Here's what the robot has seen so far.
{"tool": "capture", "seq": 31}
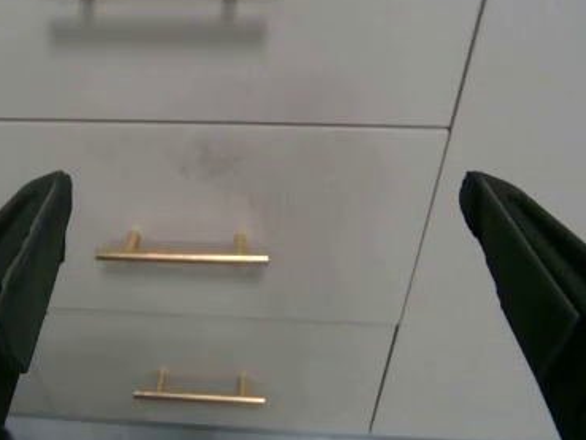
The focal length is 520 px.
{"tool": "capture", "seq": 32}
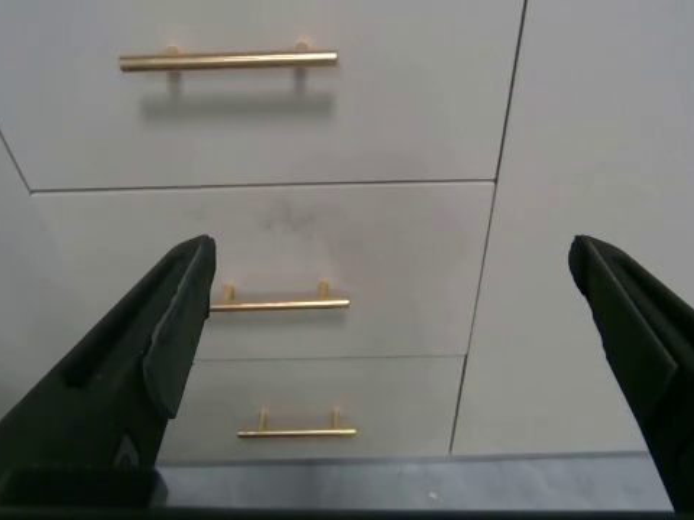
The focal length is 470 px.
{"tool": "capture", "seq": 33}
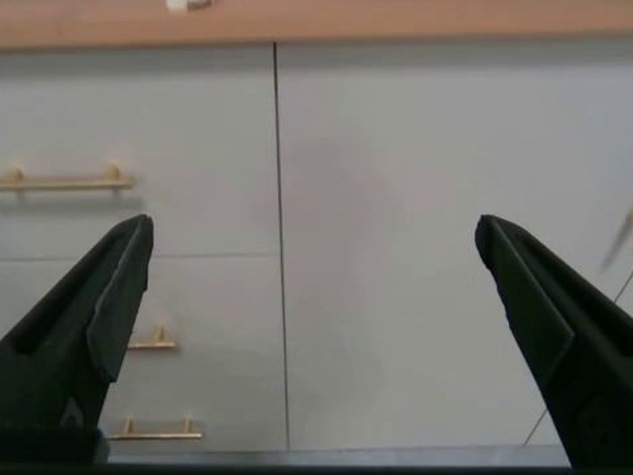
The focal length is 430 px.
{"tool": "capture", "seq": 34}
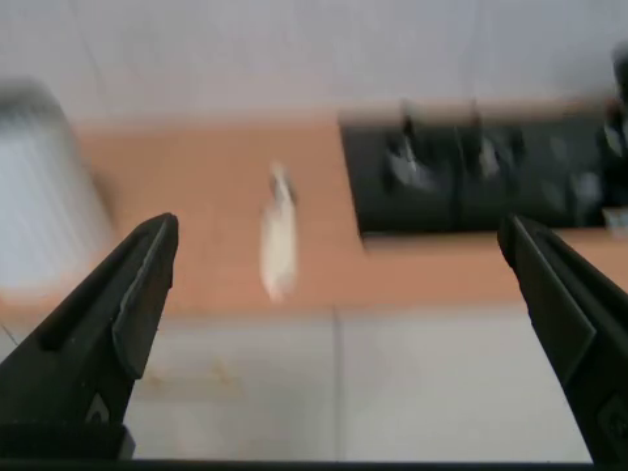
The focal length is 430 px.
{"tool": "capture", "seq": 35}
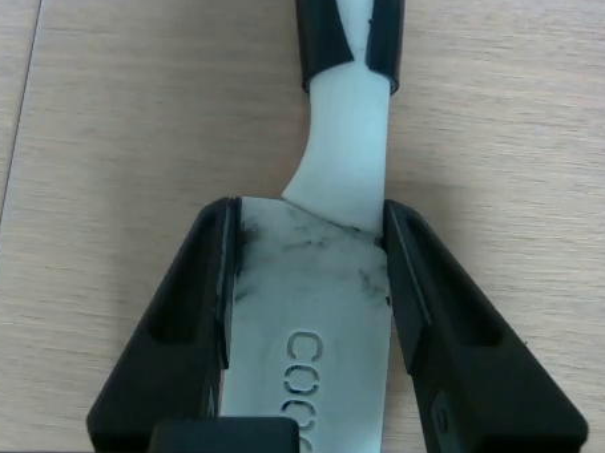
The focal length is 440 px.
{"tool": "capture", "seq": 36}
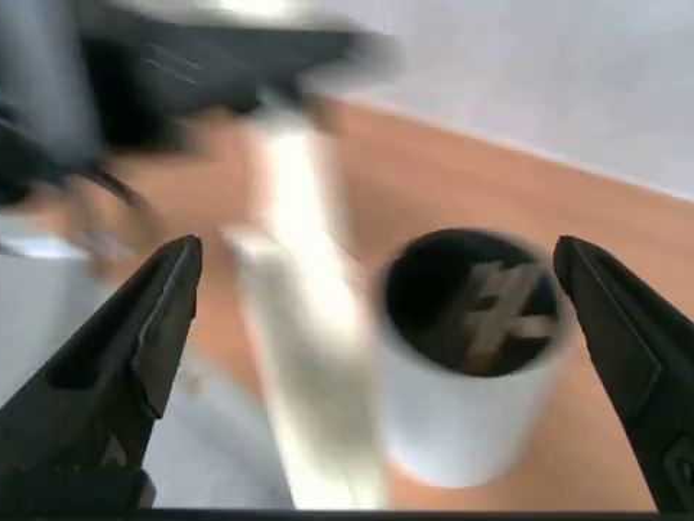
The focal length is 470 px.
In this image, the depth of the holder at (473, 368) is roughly three hundred thirty-five millimetres.
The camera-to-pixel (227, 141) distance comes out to one thousand nine millimetres.
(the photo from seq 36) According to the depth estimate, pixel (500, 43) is seven hundred three millimetres from the camera.
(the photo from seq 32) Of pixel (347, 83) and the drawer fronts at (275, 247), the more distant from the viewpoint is the drawer fronts at (275, 247).
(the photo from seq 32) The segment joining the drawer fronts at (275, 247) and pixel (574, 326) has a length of three hundred forty-five millimetres.
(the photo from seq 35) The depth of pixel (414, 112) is one hundred fifty-four millimetres.
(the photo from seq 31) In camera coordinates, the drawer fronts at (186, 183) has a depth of four hundred thirteen millimetres.
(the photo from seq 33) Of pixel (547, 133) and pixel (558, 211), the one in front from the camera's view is pixel (547, 133).
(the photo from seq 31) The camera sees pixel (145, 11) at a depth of three hundred eighteen millimetres.
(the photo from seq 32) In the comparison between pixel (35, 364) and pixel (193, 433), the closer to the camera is pixel (35, 364).
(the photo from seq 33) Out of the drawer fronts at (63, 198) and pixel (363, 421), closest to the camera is the drawer fronts at (63, 198).
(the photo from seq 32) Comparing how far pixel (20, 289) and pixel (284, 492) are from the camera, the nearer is pixel (20, 289).
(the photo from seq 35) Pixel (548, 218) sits one hundred fifty millimetres from the camera.
